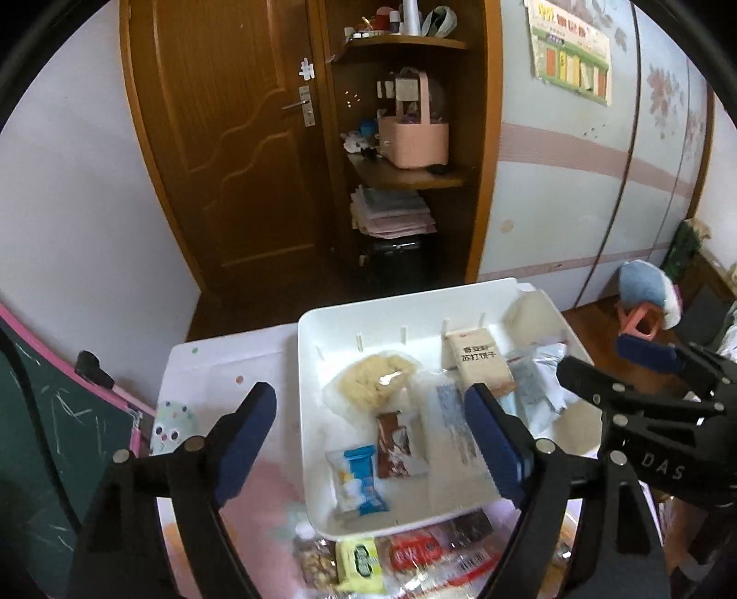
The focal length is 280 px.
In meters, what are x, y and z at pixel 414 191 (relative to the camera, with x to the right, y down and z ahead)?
(0.208, -0.518, 1.128)

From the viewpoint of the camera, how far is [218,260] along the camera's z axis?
136.6 cm

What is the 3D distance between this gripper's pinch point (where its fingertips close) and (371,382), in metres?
0.190

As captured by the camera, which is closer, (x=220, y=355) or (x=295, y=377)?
(x=295, y=377)

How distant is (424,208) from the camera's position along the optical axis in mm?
1056

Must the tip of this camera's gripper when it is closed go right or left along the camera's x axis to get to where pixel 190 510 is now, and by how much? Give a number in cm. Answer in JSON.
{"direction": "left", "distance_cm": 4.2}

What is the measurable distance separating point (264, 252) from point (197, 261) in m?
0.395

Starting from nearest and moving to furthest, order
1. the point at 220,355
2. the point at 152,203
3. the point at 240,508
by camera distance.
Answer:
the point at 240,508 → the point at 220,355 → the point at 152,203

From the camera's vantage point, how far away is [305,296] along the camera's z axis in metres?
1.442

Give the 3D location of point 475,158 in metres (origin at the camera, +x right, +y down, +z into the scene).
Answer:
(0.296, -0.417, 0.646)

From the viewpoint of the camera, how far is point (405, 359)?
33.7cm

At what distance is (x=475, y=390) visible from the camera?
0.340 ft

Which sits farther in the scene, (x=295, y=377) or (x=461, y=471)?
(x=295, y=377)

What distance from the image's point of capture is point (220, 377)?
36.9cm

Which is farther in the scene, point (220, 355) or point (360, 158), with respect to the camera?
point (360, 158)

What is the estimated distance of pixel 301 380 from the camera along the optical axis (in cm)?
26.5

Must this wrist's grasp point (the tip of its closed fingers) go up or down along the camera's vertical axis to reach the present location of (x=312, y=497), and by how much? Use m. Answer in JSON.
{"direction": "down", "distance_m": 0.110}

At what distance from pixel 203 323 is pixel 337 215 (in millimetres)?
908

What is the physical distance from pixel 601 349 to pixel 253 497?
1572mm

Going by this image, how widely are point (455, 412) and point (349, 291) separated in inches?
46.97

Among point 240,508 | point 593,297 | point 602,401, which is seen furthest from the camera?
point 593,297

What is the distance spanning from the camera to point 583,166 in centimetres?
66.3

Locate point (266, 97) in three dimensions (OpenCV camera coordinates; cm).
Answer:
(-41.5, -88.7, 86.8)

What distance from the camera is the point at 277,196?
120.8cm

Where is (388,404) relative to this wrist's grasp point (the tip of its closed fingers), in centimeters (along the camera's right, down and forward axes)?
(2.7, 7.2, 18.6)

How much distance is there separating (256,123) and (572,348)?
129.3cm

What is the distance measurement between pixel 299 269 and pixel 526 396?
1384 mm
